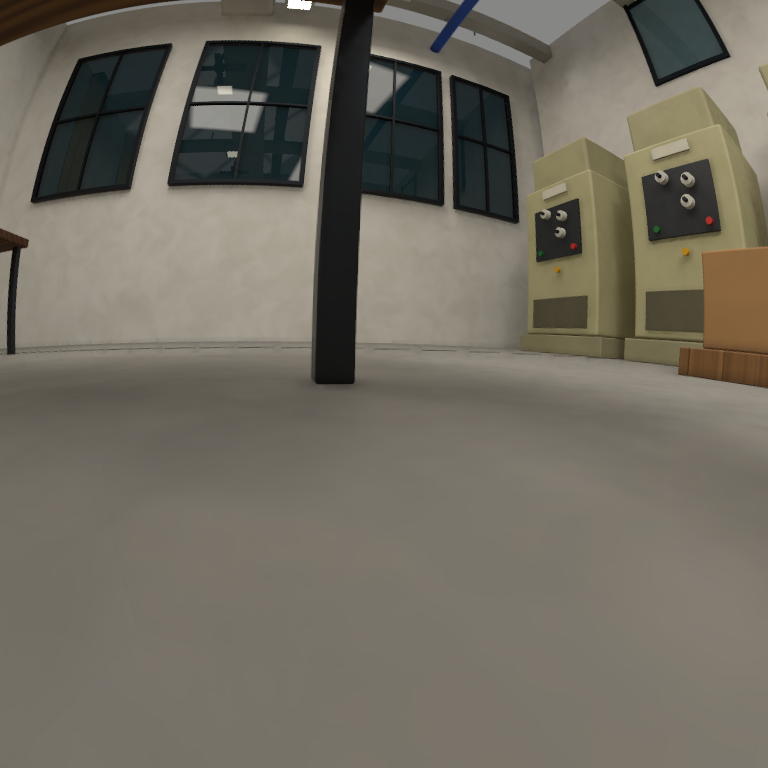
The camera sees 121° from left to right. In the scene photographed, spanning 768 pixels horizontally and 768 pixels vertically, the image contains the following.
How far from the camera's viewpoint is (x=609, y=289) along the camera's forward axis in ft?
9.10

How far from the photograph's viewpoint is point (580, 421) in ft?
0.87

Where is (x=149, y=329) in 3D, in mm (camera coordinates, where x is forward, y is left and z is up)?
(3666, 2778, 646)

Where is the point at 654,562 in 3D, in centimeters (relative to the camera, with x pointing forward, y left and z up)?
(7.5, -7.8, -5.1)

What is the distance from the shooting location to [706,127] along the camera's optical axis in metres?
1.41

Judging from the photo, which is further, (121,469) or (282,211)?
(282,211)

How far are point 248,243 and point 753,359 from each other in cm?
451.2

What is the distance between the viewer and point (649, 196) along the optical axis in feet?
6.64

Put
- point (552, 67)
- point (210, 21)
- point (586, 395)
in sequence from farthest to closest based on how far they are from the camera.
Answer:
point (552, 67) → point (210, 21) → point (586, 395)

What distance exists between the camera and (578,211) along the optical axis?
2789 mm

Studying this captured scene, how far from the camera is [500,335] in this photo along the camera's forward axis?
512.6 cm

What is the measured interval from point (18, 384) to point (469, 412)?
58.6cm

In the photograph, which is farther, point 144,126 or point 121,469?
point 144,126

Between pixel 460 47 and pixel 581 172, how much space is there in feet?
13.80

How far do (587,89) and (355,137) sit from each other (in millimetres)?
6022

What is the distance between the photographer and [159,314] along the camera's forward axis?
368.5 centimetres

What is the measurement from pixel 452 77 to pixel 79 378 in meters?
6.38

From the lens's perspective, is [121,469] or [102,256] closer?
[121,469]

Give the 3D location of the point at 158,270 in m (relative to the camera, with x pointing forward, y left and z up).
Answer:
(3.605, 2.675, 1.346)

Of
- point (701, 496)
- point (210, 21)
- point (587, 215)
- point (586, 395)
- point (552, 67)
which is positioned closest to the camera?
point (701, 496)

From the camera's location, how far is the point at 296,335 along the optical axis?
4.24m

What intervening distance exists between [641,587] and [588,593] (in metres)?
0.02

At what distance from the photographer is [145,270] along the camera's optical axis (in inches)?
139.76
